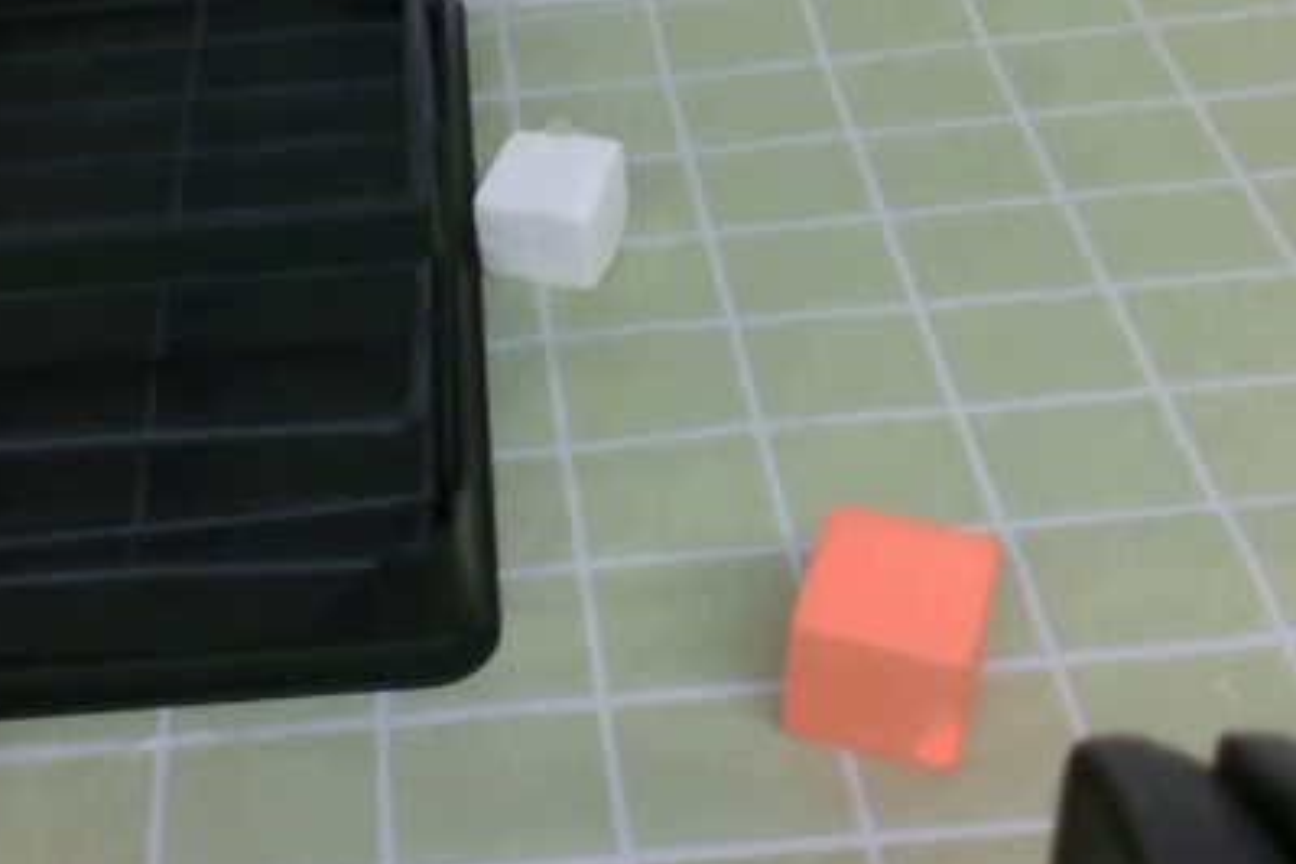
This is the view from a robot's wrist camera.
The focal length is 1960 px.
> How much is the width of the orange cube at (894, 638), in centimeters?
About 4.0 centimeters.
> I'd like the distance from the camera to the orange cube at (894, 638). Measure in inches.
16.6 inches, roughly.
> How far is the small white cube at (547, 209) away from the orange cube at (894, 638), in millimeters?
It's about 191 millimeters.
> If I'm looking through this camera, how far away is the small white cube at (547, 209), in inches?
The small white cube at (547, 209) sits about 22.4 inches away.
